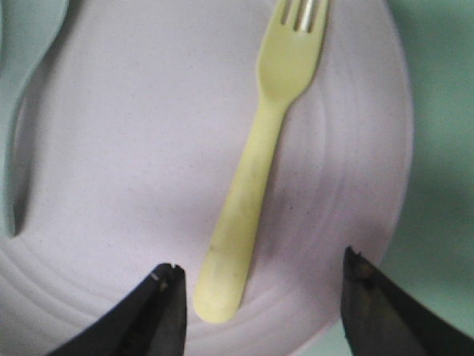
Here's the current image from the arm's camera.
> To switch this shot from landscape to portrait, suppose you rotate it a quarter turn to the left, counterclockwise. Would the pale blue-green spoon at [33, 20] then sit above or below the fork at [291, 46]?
below
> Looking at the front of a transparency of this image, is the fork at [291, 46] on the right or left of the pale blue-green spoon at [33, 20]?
right
